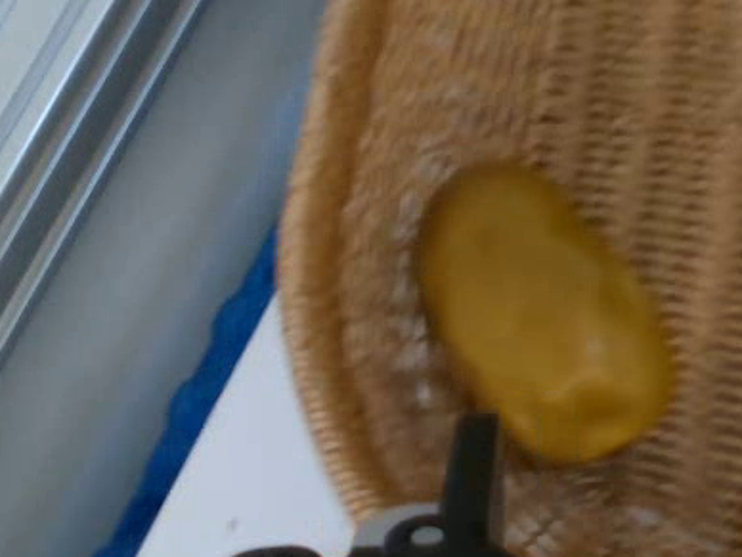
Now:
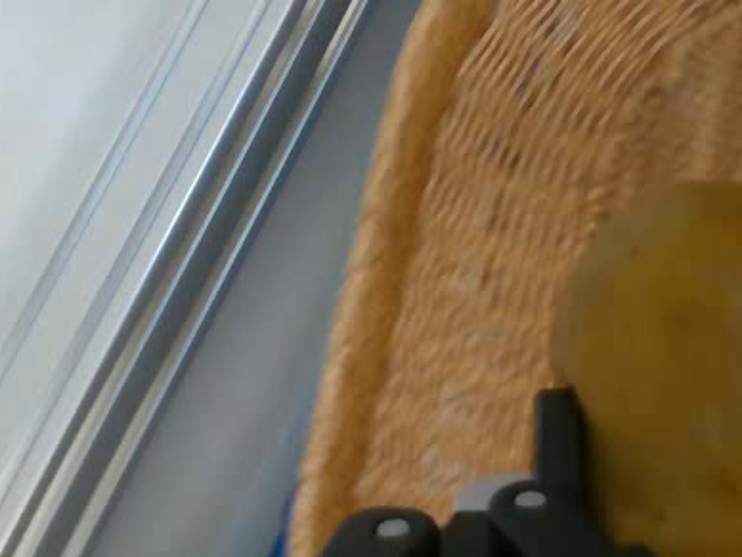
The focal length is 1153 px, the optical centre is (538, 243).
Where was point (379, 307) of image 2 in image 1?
[365, 34]
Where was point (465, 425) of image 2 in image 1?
[439, 180]
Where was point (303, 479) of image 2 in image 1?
[289, 193]
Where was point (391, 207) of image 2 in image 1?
out of view
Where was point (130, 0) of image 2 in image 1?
out of view
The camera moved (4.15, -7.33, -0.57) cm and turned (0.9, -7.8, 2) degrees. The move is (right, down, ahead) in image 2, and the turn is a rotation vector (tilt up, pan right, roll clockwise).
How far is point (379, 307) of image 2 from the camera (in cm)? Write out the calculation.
Same point in image 1: (365, 34)
Lens distortion: small
Without the rotation = (365, 34) rotated by (-0.9, 7.8, -2) degrees = (517, 58)
Parallax in y = 58 - 307 = -249 px
Pixels from centre = 58 - 243 = -185 px
Depth = (focal length * move down - pixels from centre * move ahead) / parallax = (1153 * (-7.33) - (-185) * (-0.57)) / (-249) = (-8451.49 - 105.45) / (-249) = -8556.94 / (-249) = 34.4 cm
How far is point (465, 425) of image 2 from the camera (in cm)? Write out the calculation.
Same point in image 1: (439, 180)
Lens distortion: small
Without the rotation = (439, 180) rotated by (-0.9, 7.8, -2) degrees = (594, 199)
Parallax in y = 199 - 425 = -226 px
Pixels from centre = 199 - 243 = -44 px
Depth = (focal length * move down - pixels from centre * move ahead) / parallax = (1153 * (-7.33) - (-44) * (-0.57)) / (-226) = (-8451.49 - 25.08) / (-226) = -8476.57 / (-226) = 37.5 cm
